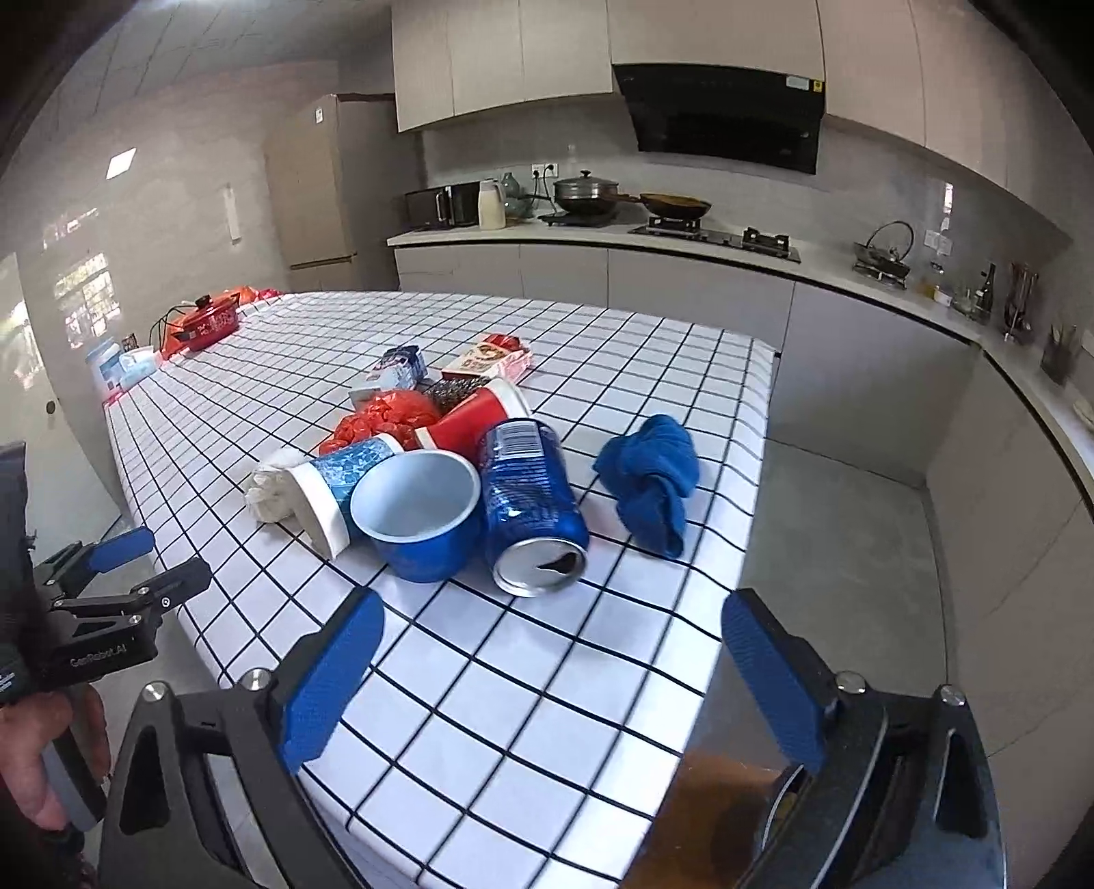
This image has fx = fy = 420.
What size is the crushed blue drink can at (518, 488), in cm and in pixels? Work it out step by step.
Physical size: about 11.4 cm
Edges: (498, 425), (553, 592)
Apparent size = sqrt((553 - 498)^2 + (592 - 425)^2) = 176 px
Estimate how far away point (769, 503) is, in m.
1.455
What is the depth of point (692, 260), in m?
1.420
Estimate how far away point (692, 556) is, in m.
0.265
